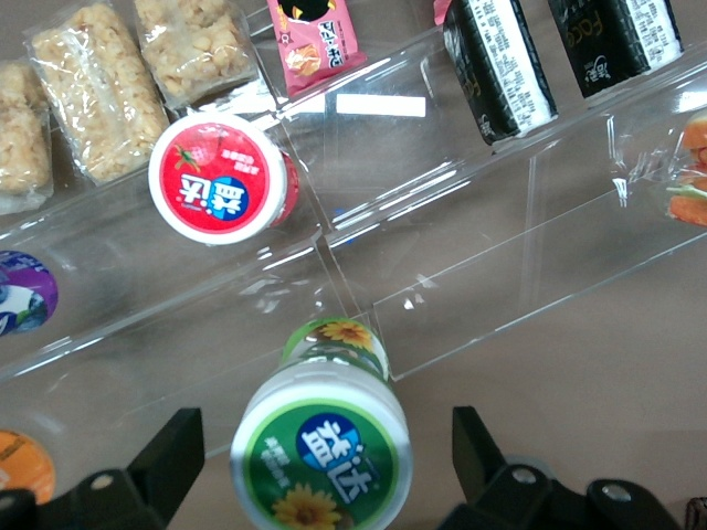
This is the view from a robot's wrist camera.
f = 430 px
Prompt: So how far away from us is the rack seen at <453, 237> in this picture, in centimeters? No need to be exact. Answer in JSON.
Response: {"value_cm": 35}

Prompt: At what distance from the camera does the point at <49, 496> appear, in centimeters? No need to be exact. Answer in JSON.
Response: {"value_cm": 20}

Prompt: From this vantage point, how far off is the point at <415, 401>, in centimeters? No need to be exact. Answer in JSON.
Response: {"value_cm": 37}

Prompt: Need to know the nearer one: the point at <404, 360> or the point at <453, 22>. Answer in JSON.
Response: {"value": "point at <453, 22>"}

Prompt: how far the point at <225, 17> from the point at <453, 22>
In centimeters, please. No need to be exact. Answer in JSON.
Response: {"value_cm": 17}

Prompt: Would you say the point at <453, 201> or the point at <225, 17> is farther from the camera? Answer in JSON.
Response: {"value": "point at <453, 201>"}

